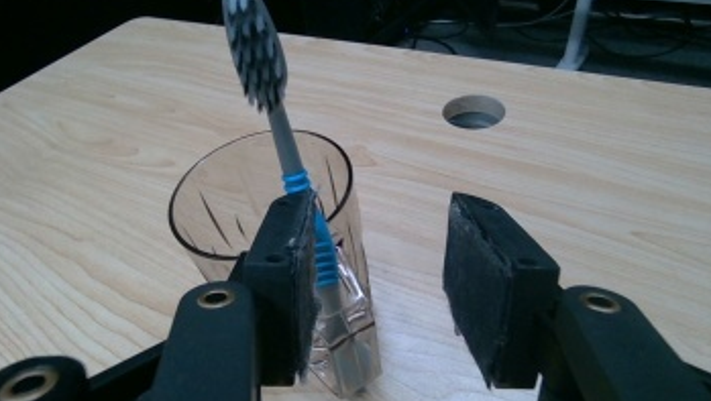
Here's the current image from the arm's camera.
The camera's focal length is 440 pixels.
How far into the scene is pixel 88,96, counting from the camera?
It's 49.2 cm away.
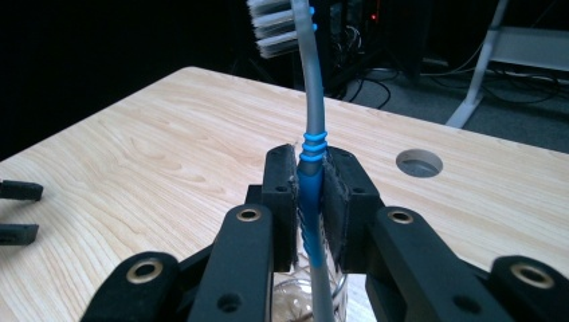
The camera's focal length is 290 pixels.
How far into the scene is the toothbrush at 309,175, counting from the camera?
It's 9.6 cm away.
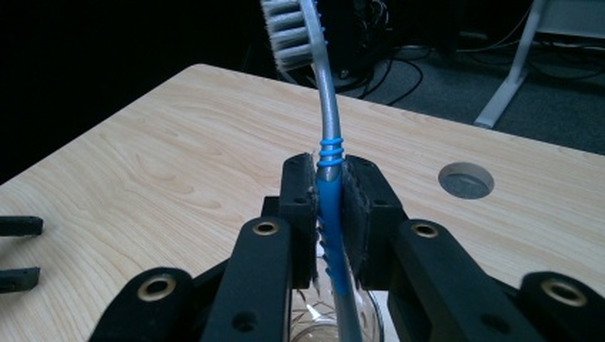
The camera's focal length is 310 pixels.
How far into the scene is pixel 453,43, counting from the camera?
It's 137.8 cm away.
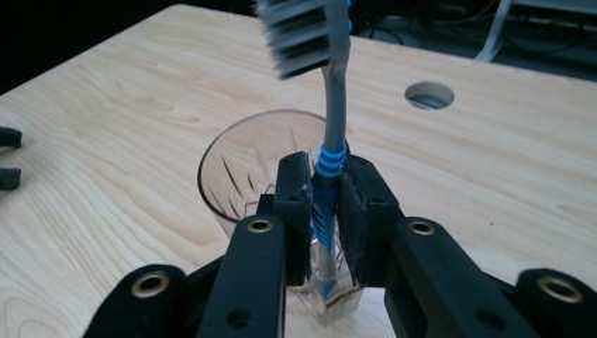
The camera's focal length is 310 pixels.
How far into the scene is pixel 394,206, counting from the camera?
It's 7.5 cm away.
